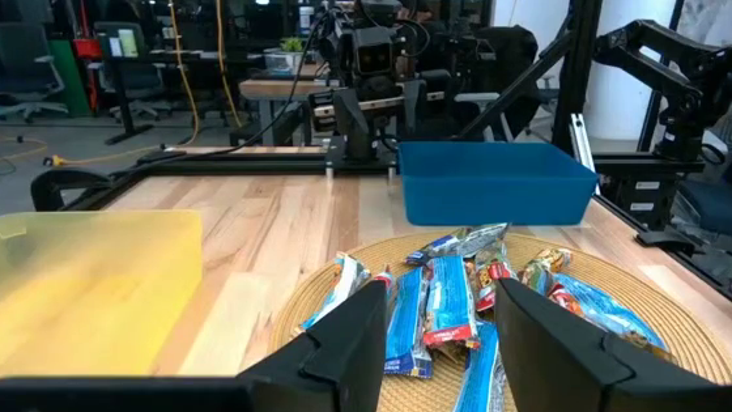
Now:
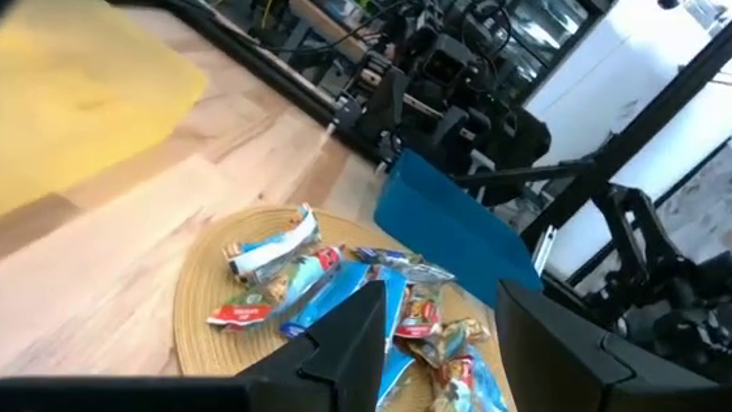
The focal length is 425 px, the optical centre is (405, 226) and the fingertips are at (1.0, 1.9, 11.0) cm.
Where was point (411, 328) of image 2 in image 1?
[489, 297]
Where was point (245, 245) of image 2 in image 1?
[305, 322]
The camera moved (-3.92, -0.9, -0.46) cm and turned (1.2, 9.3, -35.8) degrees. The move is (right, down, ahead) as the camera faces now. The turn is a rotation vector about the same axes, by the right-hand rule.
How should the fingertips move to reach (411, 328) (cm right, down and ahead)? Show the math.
Same point in image 1: (489, 297)
Lens distortion: small
With the camera's turn undone = (489, 297) rotated by (-1.2, -9.3, 35.8) degrees = (364, 320)
Shift in x = 364 − 411 = -47 px
Pixels from centre = 364 − 405 = -41 px
Depth = (focal length × move right − pixels from centre × move ahead) ÷ shift = (425 × (-3.92) − (-41) × (-0.46)) ÷ (-47) = (-1666 − 18.86) ÷ (-47) = -1684.86 ÷ (-47) = 35.8 cm
Right of the camera = (x − centre x) × depth ÷ focal length = (411 − 405) × 35.8 ÷ 425 = 0.5 cm
Down from the camera = (y − centre y) × depth ÷ focal length = (328 − 226) × 35.8 ÷ 425 = 8.6 cm
From the fingertips = (right, down, depth) − fingertips = (0.5, 8.6, 35.8) − (1.0, 1.9, 11.0) = (-0.5, 6.7, 24.8) cm
Between the fingers? no
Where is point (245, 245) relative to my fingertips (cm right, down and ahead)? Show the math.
Same point in image 1: (305, 322)
Lens distortion: small
With the camera's turn undone = (305, 322) rotated by (-1.2, -9.3, 35.8) degrees = (189, 233)
Shift in x = 189 − 245 = -56 px
Pixels from centre = 189 − 405 = -216 px
Depth = (focal length × move right − pixels from centre × move ahead) ÷ shift = (425 × (-3.92) − (-216) × (-0.46)) ÷ (-56) = (-1666 − 99.36) ÷ (-56) = -1765.36 ÷ (-56) = 31.5 cm
Right of the camera = (x − centre x) × depth ÷ focal length = (245 − 405) × 31.5 ÷ 425 = -11.9 cm
Down from the camera = (y − centre y) × depth ÷ focal length = (245 − 226) × 31.5 ÷ 425 = 1.4 cm
From the fingertips = (right, down, depth) − fingertips = (-11.9, 1.4, 31.5) − (1.0, 1.9, 11.0) = (-12.9, -0.5, 20.5) cm
Between the fingers? no
